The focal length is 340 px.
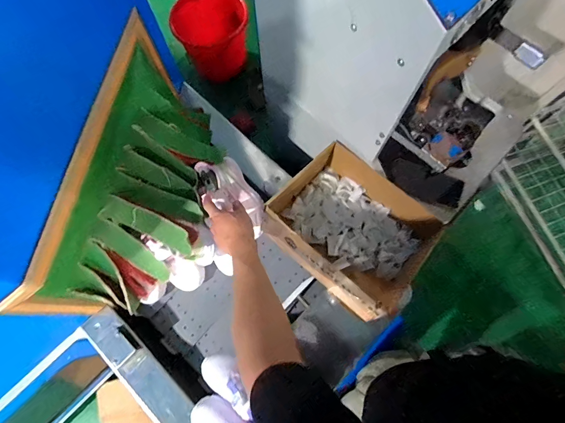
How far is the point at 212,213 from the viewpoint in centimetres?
68.0

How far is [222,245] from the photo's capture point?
2.160 ft

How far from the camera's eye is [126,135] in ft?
2.336

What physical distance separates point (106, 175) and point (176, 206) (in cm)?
15.2

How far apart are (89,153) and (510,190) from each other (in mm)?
1517

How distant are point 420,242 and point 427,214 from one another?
0.081m

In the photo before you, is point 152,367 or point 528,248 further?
point 528,248

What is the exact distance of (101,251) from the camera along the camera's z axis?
67.7cm

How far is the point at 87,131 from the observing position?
0.640 m

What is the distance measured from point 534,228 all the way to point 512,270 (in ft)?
1.176

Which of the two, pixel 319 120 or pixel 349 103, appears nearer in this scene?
pixel 349 103

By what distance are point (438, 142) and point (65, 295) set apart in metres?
0.750

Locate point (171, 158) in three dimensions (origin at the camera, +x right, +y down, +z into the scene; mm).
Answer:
(-252, -120, 765)

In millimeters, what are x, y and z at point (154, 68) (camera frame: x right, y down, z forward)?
(-283, -317, 746)

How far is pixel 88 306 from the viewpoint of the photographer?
2.320 ft

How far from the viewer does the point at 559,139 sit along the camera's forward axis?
1293 millimetres

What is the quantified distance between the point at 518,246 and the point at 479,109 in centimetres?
101.0

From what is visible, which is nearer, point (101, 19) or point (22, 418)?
point (101, 19)

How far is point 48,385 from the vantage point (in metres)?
1.251

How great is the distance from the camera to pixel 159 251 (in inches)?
29.11

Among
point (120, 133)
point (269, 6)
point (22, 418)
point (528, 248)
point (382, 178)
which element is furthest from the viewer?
point (528, 248)

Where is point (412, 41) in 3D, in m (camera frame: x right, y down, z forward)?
(0.171, -0.224, 0.445)

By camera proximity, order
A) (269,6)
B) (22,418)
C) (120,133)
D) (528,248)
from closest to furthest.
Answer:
1. (269,6)
2. (120,133)
3. (22,418)
4. (528,248)
